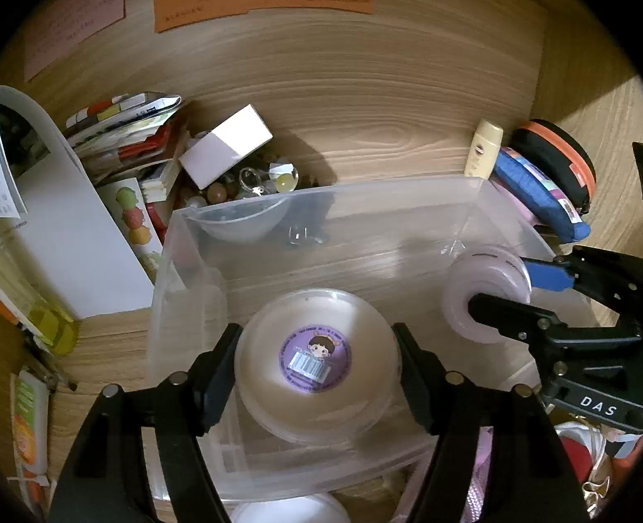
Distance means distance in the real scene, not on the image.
d(the spot at pixel (126, 187), the spot at pixel (264, 134)): 109 mm
the spot at pixel (145, 170) depth value: 138 mm
estimated 3D distance, the spot at pixel (145, 170) to the spot at pixel (520, 367): 322 mm
est. distance the spot at pixel (329, 66) to the spot at pixel (263, 313): 237 mm
